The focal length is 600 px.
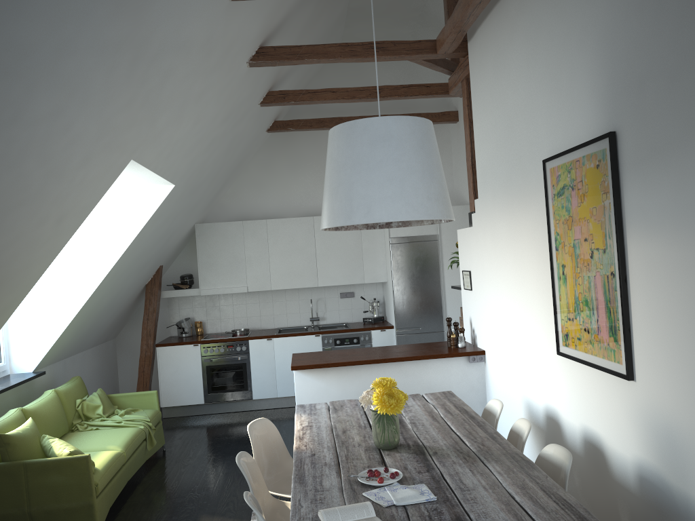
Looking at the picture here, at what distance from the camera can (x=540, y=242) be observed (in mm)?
3844

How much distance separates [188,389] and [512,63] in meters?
5.30

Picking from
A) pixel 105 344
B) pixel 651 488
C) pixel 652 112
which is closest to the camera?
pixel 652 112

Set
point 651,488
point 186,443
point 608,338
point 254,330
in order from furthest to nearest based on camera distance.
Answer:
point 254,330 → point 186,443 → point 608,338 → point 651,488

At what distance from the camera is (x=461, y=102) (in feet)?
25.3

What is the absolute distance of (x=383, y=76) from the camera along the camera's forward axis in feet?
27.1

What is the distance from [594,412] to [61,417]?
166 inches

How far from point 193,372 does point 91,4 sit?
541cm

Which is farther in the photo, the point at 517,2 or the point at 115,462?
the point at 115,462

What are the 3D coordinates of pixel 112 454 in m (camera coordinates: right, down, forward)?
(-1.78, 1.47, 4.57)

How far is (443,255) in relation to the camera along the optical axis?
755 centimetres

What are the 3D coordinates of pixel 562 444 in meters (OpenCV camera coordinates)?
(1.33, 1.14, 3.72)

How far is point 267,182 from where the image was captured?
813 cm

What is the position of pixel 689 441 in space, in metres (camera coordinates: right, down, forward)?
(1.40, 0.74, 2.45)

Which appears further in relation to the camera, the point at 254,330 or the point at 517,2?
the point at 254,330

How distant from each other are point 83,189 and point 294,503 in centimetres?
241

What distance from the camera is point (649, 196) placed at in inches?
103

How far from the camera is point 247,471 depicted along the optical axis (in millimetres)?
3153

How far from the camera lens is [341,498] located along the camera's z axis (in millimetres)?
2552

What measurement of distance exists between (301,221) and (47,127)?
4.87 metres

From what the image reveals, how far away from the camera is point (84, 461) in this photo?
4000mm

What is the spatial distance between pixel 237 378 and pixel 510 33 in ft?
16.6

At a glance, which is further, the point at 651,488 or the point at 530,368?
the point at 530,368
